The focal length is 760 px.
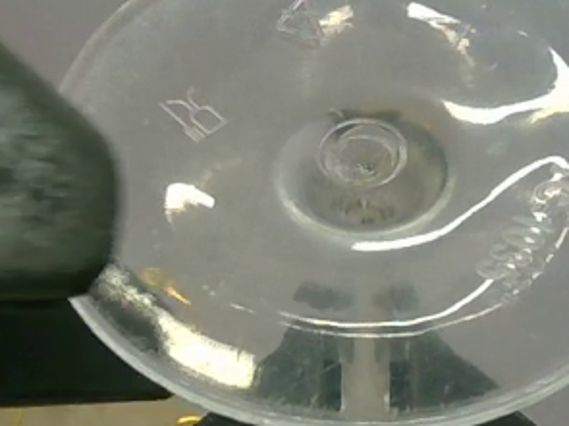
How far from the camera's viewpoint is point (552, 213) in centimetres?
8.0

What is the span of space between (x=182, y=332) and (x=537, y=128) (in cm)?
4.6

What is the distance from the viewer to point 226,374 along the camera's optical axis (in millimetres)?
76

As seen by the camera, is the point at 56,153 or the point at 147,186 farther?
the point at 147,186

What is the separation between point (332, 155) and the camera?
0.09 m

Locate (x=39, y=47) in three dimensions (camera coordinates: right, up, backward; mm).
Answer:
(-224, 153, -729)

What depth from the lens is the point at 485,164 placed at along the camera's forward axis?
3.38 inches

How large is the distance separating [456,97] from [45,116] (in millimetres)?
48

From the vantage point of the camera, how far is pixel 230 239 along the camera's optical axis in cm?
8.5

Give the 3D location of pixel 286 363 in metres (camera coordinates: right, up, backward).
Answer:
(0.000, -0.015, -0.076)

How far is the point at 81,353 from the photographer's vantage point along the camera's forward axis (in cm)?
11.1

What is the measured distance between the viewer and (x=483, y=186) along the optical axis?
0.277ft

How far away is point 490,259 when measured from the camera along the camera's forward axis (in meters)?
0.08

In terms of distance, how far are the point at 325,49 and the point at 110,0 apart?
63.7 centimetres

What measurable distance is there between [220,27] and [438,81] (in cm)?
2.8

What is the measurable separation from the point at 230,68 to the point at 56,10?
66.6cm

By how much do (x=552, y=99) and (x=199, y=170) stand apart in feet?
0.14

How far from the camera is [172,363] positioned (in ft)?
0.25

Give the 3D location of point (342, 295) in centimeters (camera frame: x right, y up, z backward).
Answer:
(0.6, -0.9, -7.9)
